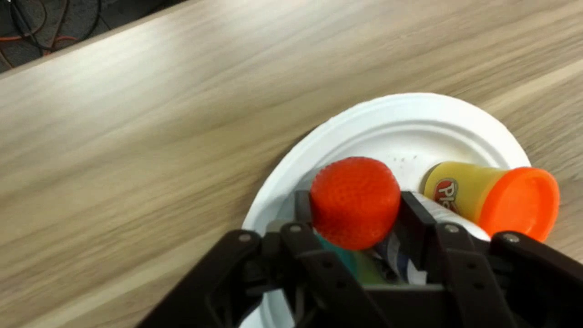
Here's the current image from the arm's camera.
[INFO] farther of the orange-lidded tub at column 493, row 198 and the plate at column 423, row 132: the plate
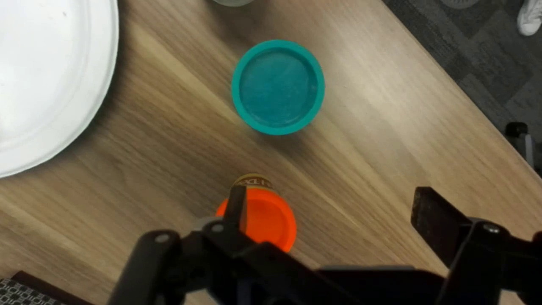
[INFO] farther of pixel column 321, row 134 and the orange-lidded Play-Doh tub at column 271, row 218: pixel column 321, row 134
